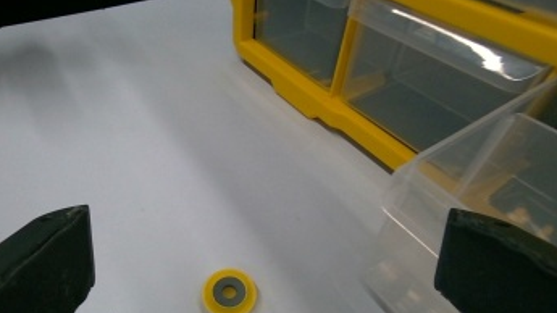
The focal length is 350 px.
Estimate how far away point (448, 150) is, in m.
0.135
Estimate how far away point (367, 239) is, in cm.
22.1
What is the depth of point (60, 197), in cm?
24.6
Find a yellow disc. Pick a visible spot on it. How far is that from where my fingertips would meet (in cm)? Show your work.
Where the fingertips would meet: pixel (256, 210), depth ≈ 11.2 cm
Yellow disc: pixel (230, 291), depth ≈ 19.8 cm
Ahead = object depth - fingertip depth = 19.8 - 11.2 = 8.6 cm
Right of the fingertips ≈ -0.8 cm
Down from the fingertips ≈ 5.0 cm
Distance = sqrt(ahead^2 + right^2 + down^2) = sqrt(8.6^2 + (-0.8)^2 + 5.0^2) = 10.0 cm
